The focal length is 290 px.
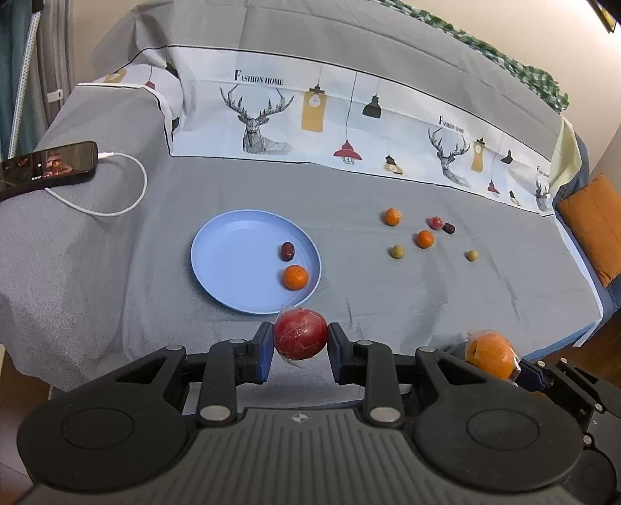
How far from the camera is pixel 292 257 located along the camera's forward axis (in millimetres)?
456

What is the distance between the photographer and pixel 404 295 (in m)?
0.473

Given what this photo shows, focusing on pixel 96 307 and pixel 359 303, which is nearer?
pixel 96 307

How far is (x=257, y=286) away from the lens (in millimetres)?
414

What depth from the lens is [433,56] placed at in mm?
620

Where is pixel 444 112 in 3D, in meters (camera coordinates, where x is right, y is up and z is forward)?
(0.438, 0.452, 0.731)

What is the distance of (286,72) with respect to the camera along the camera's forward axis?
2.016 ft

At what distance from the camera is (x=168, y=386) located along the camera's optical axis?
0.069 m

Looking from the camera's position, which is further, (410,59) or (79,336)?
(410,59)

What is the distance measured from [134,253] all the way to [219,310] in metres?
0.159

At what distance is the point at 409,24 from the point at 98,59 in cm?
85.8

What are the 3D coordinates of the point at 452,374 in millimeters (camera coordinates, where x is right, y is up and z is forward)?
(49, -37, 79)

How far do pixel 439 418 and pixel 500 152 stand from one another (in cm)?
113.1

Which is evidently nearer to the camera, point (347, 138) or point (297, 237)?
point (297, 237)

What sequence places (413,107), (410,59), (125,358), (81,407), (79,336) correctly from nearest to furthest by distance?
(81,407) < (79,336) < (125,358) < (410,59) < (413,107)

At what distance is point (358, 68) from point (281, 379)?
0.737m

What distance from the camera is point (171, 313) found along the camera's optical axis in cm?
35.4

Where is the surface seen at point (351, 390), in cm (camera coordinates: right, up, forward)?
(6.5, -17.4, 35.2)

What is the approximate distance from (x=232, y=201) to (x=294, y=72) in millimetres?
390

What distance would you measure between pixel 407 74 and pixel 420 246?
0.501 meters

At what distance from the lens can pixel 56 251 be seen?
0.207m

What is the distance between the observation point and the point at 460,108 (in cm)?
72.7

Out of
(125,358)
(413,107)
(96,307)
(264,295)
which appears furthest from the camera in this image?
(413,107)
